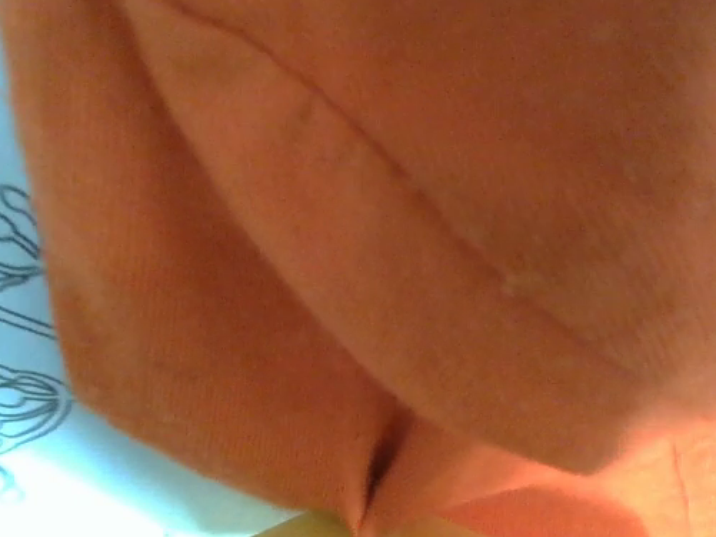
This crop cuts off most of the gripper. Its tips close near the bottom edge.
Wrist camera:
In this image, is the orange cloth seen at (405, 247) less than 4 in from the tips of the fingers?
yep
